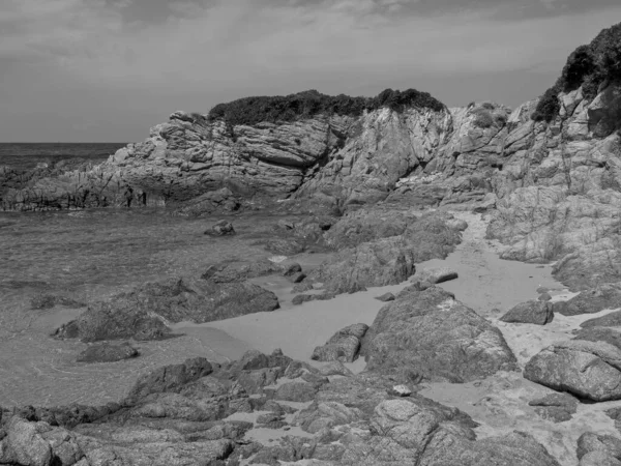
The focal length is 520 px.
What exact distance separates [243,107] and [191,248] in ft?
78.3

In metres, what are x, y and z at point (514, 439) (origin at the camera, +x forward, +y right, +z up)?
(8.32, 3.26, -3.29)

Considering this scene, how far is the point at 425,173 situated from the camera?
44844 millimetres

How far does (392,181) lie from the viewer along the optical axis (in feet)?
145

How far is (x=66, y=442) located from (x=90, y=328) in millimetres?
8383

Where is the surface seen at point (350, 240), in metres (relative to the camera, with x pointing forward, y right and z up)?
(27.86, 2.13, -0.41)

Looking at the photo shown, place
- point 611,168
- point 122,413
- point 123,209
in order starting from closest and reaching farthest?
point 122,413
point 611,168
point 123,209

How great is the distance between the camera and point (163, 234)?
3262cm

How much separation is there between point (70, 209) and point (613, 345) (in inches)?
1705

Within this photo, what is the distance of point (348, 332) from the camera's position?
46.1 feet

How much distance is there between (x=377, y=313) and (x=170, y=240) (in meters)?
18.0

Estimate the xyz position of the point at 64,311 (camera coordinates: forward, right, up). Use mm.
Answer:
(18047, -8499, -2702)

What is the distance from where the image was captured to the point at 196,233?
33031mm

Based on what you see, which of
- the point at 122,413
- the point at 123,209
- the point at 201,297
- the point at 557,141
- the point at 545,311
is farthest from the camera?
the point at 123,209

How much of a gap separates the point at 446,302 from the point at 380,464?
22.9ft

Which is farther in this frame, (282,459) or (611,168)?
(611,168)

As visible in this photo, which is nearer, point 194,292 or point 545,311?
point 545,311

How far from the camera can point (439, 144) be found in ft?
153

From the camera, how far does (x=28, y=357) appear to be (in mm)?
14062

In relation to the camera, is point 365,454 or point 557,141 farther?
point 557,141

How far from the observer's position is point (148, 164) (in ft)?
152

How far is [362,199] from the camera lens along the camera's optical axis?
1561 inches

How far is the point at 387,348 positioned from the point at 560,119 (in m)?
23.7
